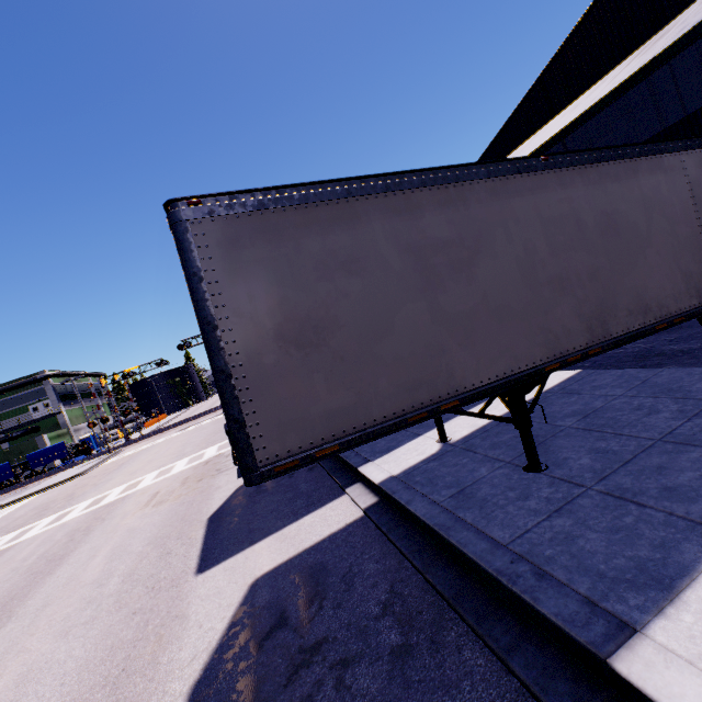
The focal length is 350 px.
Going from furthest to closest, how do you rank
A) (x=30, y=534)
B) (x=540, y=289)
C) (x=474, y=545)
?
(x=30, y=534) > (x=540, y=289) > (x=474, y=545)

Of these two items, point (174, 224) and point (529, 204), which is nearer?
point (174, 224)

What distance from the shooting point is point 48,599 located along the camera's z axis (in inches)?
278

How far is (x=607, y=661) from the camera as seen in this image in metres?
2.24

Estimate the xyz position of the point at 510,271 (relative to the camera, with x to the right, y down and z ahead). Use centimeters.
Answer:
(205, -102, 450)

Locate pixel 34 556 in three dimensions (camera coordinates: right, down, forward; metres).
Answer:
(-9.42, 6.12, 10.45)

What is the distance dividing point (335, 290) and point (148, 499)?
12.2 m

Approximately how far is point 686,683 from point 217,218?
15.6 feet

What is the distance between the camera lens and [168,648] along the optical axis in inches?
170

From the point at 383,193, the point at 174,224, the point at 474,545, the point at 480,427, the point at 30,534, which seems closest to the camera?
the point at 174,224

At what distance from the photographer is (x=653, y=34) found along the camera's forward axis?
11.1m

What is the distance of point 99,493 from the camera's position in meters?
17.1

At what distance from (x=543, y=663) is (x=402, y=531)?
232cm

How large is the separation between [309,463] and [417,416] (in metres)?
1.28

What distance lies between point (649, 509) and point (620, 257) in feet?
11.7

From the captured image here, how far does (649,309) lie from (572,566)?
4184 millimetres

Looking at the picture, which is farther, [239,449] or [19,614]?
[19,614]

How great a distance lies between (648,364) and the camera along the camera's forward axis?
8367mm

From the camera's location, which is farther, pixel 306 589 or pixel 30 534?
pixel 30 534

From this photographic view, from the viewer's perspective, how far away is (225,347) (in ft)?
11.2

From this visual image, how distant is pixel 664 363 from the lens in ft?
26.6

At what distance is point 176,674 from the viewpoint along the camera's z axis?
12.7 ft

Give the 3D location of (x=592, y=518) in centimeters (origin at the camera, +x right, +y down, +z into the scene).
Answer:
(238, 165, 346)
